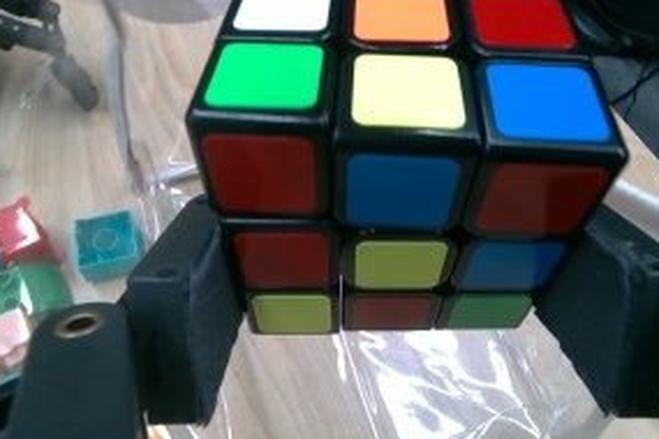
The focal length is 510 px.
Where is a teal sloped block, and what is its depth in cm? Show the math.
Position in the image: (107, 236)
Edges: (76, 252), (140, 239)
Size in the image = sqrt((140 - 76)^2 + (252 - 239)^2) = 65 px
Real size ≈ 3.4 cm
Distance = focal length * real size / size in the image = 510 * 3.4 / 65 = 26.7 cm
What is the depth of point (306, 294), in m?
0.09
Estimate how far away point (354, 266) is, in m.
0.08
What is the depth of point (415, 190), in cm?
6.7
